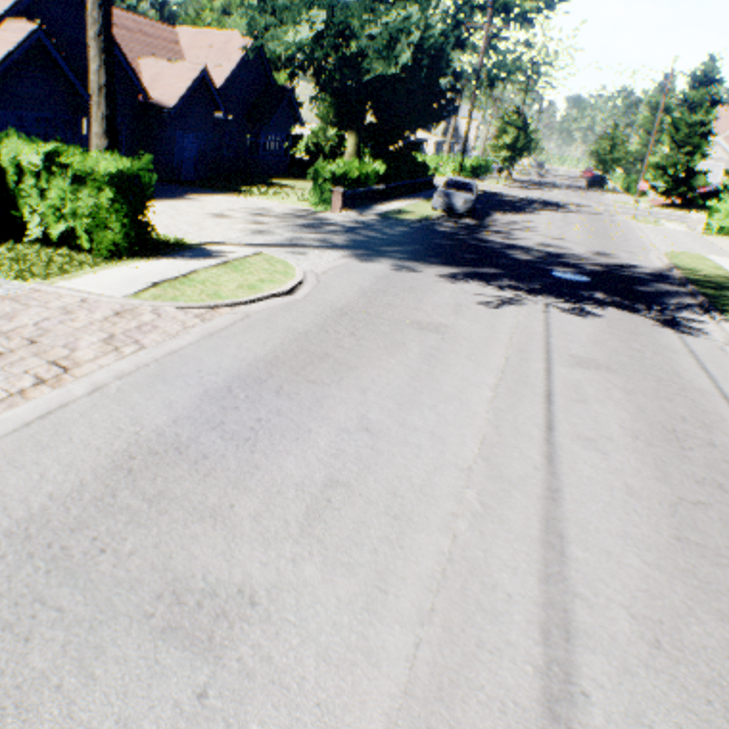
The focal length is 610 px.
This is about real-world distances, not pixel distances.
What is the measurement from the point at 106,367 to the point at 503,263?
13791mm

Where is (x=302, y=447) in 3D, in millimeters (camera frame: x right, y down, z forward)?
(-693, 879, 6671)

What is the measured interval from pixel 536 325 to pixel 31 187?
11.3 m

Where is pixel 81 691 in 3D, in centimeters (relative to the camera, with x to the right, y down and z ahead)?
(-168, 191, 365)

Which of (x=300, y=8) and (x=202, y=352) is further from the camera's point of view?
(x=300, y=8)

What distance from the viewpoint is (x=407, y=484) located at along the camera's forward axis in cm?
636

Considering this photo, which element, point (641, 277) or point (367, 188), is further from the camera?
point (367, 188)

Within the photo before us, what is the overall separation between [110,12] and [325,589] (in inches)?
501

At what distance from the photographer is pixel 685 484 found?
7320 mm

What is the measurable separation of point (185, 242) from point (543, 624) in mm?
13115

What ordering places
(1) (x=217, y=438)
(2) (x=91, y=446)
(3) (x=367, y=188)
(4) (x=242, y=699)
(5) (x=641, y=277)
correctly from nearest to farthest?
(4) (x=242, y=699) → (2) (x=91, y=446) → (1) (x=217, y=438) → (5) (x=641, y=277) → (3) (x=367, y=188)

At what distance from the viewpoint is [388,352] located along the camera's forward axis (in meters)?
9.93

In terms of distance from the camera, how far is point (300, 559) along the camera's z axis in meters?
5.06

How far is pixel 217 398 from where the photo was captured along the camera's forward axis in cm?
743

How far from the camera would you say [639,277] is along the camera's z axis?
1997cm

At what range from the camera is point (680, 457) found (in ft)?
26.1

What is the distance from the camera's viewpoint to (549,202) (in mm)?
44541

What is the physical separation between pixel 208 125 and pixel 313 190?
30.1 ft

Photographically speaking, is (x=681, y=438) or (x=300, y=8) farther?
(x=300, y=8)

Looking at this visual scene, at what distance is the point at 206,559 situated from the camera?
15.9 ft

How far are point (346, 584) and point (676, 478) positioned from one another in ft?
14.6

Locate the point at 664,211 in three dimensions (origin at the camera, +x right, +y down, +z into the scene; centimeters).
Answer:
(2338, -1216, 4962)

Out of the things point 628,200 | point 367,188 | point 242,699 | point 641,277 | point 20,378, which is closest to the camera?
point 242,699
